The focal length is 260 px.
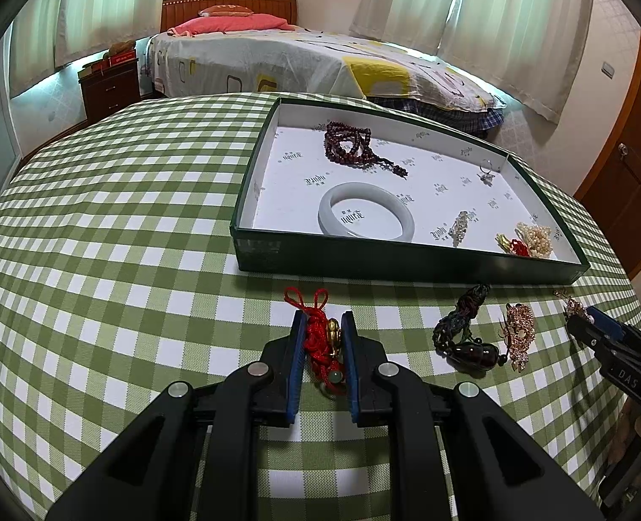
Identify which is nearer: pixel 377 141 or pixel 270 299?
pixel 270 299

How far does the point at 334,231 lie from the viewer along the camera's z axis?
6.49 inches

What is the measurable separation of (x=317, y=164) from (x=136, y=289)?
0.179 meters

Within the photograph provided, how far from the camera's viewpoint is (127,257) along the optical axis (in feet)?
0.446

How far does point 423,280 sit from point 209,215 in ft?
0.495

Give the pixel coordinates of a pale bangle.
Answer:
[366,211]

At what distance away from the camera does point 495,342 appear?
0.453ft

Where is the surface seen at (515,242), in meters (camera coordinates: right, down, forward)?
(0.178, -0.015, 0.190)

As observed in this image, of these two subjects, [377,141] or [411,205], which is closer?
[411,205]

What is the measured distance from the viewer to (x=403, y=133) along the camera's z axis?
0.279m

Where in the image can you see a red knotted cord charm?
(318, 338)

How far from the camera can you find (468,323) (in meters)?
0.140

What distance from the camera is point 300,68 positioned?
44.6 cm

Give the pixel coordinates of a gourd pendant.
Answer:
(466, 340)

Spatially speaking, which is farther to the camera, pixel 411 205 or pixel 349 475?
pixel 411 205

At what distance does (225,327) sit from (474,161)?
363 millimetres

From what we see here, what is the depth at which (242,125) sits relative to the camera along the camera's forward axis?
264mm

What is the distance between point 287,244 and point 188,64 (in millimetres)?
1190

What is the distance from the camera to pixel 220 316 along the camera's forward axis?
4.97 inches

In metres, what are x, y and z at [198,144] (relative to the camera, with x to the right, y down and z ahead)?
(-0.126, -0.119, 0.229)
